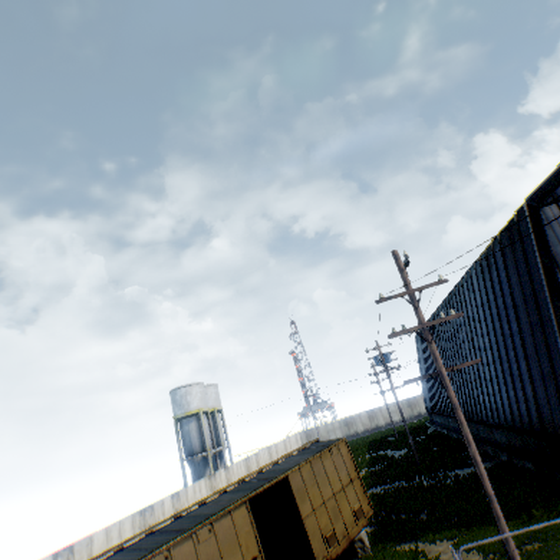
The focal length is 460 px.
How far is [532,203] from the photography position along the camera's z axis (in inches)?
786

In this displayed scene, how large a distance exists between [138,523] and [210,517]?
11.5 m

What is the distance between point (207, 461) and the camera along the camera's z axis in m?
55.2

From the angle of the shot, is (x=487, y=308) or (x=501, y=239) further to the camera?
(x=487, y=308)

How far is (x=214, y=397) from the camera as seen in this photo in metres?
62.2

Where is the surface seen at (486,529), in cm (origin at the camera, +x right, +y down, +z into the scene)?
(784, 928, 1869)

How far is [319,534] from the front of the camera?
18594mm

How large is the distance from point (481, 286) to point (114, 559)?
24.2 metres

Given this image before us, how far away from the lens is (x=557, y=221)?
20.0 m

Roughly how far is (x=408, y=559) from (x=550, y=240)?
13829 mm

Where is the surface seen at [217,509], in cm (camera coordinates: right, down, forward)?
(-197, 714, 1569)

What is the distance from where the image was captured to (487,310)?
93.1 ft

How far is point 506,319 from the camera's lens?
2503cm

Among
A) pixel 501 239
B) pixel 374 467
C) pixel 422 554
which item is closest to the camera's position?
pixel 422 554

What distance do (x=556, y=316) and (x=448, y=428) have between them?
109 ft

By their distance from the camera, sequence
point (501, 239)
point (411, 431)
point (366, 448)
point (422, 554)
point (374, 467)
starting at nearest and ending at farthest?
point (422, 554), point (501, 239), point (374, 467), point (366, 448), point (411, 431)

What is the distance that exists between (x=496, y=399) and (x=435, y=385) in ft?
79.4

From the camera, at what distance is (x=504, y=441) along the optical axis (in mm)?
29218

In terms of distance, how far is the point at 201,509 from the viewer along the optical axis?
16.3 m

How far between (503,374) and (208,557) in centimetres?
1933

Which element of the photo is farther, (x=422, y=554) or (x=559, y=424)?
(x=559, y=424)

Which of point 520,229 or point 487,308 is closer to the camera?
point 520,229

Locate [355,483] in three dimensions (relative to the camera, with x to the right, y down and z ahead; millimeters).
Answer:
(3419, 8944, 21951)
